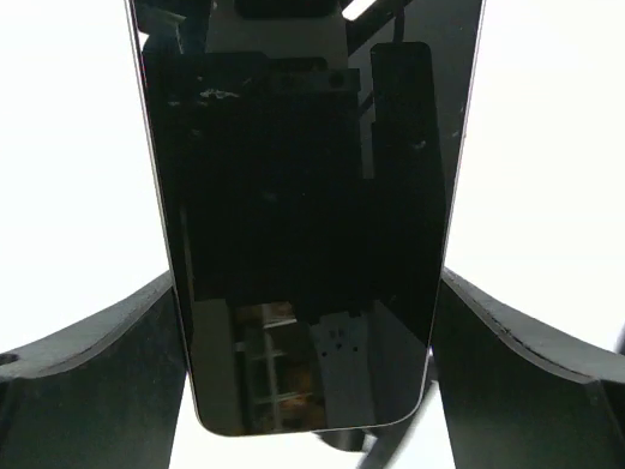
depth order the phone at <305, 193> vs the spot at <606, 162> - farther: the spot at <606, 162>
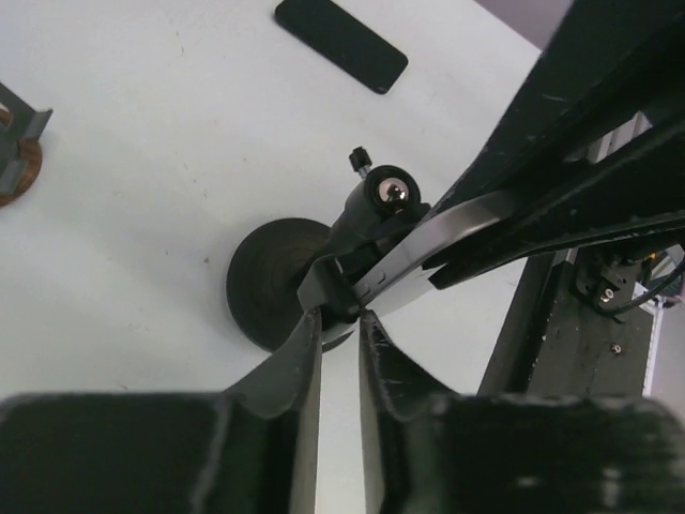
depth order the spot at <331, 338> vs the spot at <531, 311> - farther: the spot at <531, 311>
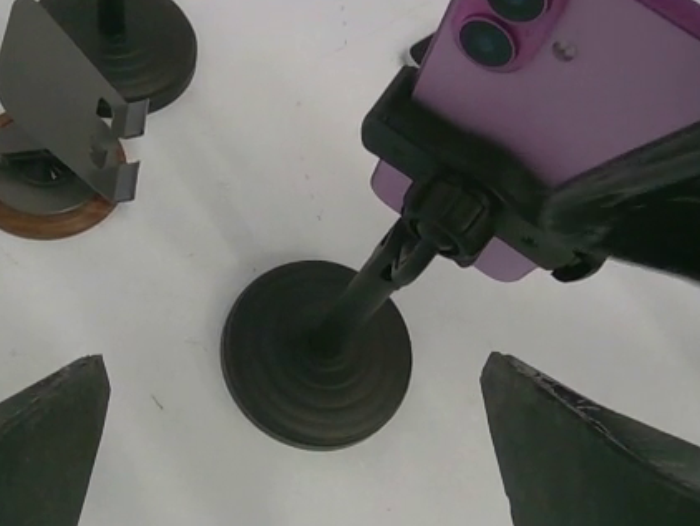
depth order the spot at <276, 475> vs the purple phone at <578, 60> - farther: the spot at <276, 475>
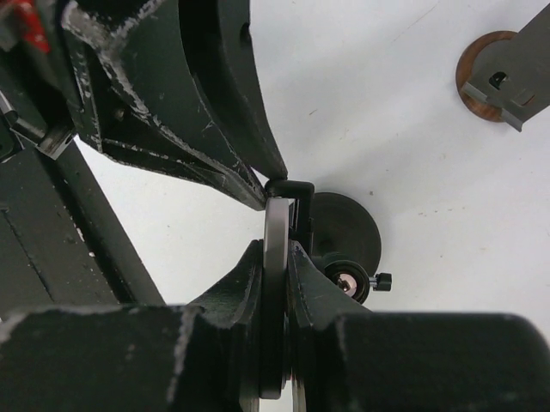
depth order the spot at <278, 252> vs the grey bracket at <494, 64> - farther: the grey bracket at <494, 64>
